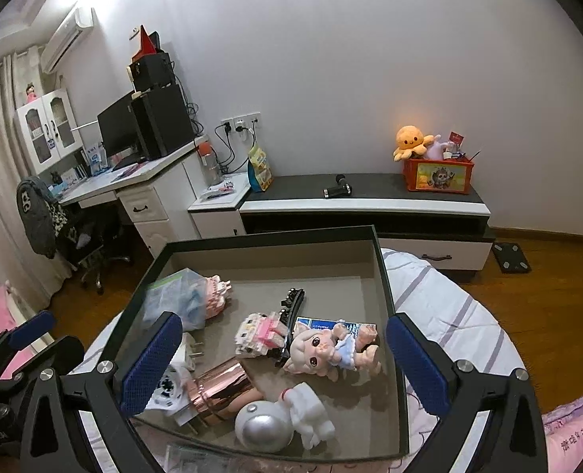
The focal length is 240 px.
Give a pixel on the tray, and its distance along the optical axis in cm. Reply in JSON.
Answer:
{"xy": [383, 288], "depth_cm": 21.1}

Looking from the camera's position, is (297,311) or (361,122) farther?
(361,122)

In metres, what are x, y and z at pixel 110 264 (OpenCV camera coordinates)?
(-1.555, 0.225, 1.688)

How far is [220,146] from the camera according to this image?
1.339 m

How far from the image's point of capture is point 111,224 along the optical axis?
1507 millimetres

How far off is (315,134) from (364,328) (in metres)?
1.186

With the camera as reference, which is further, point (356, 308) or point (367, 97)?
point (367, 97)

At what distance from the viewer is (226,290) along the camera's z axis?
27.1cm

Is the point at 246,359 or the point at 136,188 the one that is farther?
the point at 136,188

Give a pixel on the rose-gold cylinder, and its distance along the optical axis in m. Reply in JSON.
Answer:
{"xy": [218, 390], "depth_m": 0.154}

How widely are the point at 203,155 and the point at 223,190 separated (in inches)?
10.19

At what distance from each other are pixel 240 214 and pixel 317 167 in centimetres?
49.9

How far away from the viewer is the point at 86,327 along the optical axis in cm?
115.5

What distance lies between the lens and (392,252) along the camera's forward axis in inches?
12.32

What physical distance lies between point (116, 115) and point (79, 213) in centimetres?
75.1

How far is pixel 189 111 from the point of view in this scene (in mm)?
1237

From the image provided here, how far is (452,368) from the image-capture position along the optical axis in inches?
2.38

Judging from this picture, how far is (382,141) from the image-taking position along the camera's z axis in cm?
112.2

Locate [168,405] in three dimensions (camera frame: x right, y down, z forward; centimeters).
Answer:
(-9.8, 13.6, 14.5)
